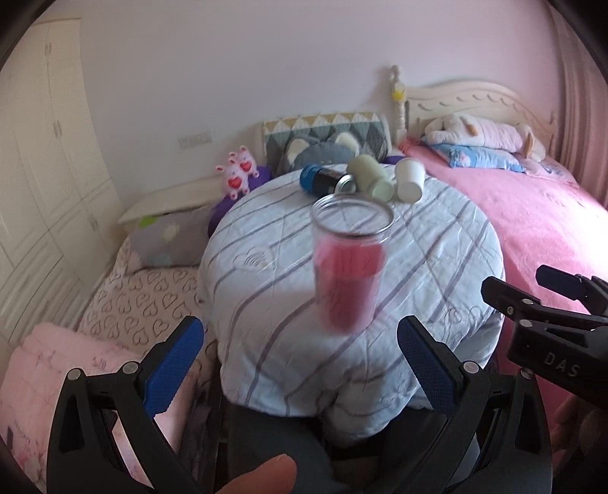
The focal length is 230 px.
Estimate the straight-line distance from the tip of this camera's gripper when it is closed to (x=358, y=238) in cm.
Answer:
7.0

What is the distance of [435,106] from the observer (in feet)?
3.495

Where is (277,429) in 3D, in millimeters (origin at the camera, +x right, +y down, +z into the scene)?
(-36, 302, 308)

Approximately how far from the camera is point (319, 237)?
17.8 cm

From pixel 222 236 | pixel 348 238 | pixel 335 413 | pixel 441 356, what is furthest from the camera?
pixel 222 236

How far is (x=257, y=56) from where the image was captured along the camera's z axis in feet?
3.283

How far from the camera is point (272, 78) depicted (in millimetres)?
1089

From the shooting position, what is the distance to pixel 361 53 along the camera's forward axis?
0.951 metres

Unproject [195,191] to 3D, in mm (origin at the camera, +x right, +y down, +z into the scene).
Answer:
(-663, -376, 1376)

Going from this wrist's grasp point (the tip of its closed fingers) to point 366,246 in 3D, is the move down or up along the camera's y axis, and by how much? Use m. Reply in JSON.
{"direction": "up", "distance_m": 0.038}

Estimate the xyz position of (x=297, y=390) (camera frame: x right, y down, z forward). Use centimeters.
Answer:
(-0.2, 20.2, 29.5)

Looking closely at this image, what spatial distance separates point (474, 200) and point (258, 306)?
85.4 centimetres

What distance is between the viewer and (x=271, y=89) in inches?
44.73

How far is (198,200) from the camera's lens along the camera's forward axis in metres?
1.243

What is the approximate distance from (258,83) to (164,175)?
0.956 m

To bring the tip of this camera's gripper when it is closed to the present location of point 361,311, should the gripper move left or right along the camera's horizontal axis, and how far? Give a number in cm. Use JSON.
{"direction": "right", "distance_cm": 6.1}

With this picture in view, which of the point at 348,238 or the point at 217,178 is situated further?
the point at 217,178

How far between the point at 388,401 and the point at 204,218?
1069 millimetres

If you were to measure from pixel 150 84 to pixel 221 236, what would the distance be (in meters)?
1.533

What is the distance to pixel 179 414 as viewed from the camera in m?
0.413

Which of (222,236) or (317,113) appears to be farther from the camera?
(317,113)

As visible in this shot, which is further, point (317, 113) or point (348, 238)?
point (317, 113)

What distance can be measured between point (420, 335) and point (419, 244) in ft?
0.914

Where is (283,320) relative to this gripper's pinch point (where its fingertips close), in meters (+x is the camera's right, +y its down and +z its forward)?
(-0.018, 0.047, 0.135)

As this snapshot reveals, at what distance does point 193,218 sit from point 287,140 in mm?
633

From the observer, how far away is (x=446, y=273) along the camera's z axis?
0.271 m

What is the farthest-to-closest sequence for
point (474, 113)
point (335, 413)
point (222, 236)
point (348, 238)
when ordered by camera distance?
point (474, 113) → point (222, 236) → point (335, 413) → point (348, 238)
